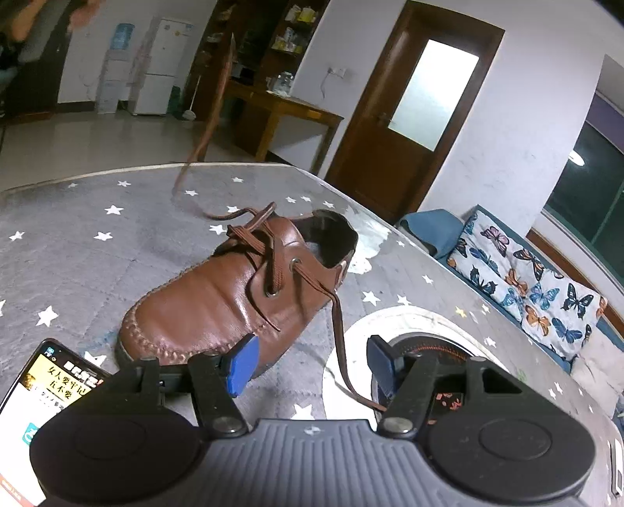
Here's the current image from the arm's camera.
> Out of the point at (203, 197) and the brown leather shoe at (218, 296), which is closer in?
The brown leather shoe at (218, 296)
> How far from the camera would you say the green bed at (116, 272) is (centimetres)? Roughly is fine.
Not visible
